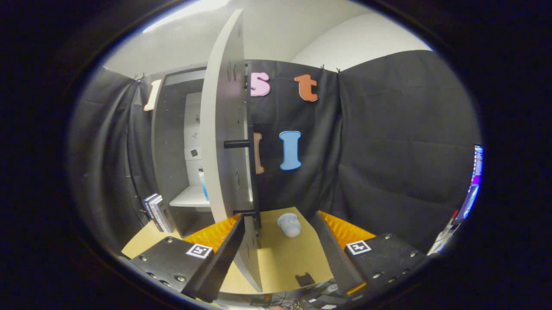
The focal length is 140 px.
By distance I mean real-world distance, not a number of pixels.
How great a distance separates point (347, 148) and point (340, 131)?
7.33 inches

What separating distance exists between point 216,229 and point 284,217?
2.656ft

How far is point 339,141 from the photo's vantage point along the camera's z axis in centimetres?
112.9

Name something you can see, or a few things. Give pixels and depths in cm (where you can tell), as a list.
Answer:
- tan tabletop (284, 258): 53.0 cm
- small dark clip (305, 278)
- cabinet (173, 142): 54.8 cm

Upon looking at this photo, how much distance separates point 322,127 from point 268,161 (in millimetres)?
533

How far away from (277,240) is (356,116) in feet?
3.72

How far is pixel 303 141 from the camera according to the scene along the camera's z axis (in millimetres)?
1092

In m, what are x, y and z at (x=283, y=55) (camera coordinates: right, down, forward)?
(0.079, -2.328, 1.986)

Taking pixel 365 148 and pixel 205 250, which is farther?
pixel 365 148

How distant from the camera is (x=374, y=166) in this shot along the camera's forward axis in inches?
32.60

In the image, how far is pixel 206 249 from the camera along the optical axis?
0.220 feet

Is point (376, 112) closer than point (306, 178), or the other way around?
point (376, 112)

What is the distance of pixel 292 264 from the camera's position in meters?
0.48

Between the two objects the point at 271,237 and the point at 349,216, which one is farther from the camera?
the point at 349,216

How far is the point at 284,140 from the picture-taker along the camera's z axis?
1.06m

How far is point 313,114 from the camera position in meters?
1.07

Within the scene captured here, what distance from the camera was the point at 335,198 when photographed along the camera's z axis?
1230 millimetres

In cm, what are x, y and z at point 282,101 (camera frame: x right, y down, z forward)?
(2.8, -52.2, 99.9)
